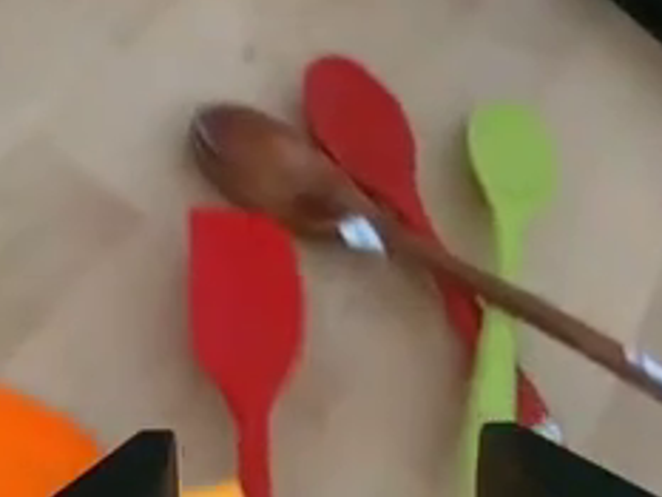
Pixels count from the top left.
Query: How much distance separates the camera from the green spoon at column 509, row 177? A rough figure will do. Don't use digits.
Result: Thirty-nine centimetres.
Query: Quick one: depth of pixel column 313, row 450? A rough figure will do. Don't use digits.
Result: Thirty centimetres.
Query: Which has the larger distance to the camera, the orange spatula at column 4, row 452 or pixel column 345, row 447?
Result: Pixel column 345, row 447.
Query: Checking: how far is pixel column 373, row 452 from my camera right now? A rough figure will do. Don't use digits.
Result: Thirty-one centimetres.
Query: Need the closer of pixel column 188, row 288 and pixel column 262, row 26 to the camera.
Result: Pixel column 188, row 288.
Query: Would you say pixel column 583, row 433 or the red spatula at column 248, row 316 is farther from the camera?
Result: Pixel column 583, row 433.
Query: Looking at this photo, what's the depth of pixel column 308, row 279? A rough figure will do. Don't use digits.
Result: Thirty-three centimetres.
